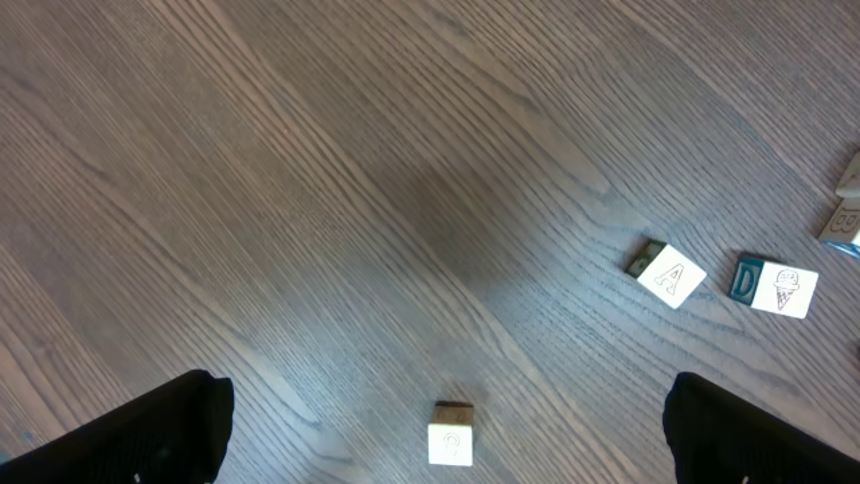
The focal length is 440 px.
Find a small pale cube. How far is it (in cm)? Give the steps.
Location: (449, 429)
Edge pixels: (427, 436), (472, 436)
Apparent span = 472 - 427 = 45 px
Physical span ≈ 3.1 cm
Depth = focal length · physical span / apparent span = 440 · 3.1 / 45 = 30.3 cm
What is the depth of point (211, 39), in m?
0.34
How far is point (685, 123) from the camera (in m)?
0.29
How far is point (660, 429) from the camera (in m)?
0.31
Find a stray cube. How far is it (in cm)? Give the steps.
Location: (664, 270)
Edge pixels: (652, 290), (680, 254)
Apparent span = √((680 - 652)² + (290 - 254)²) = 46 px
Physical span ≈ 2.8 cm
Depth = focal length · physical span / apparent span = 440 · 2.8 / 46 = 26.8 cm
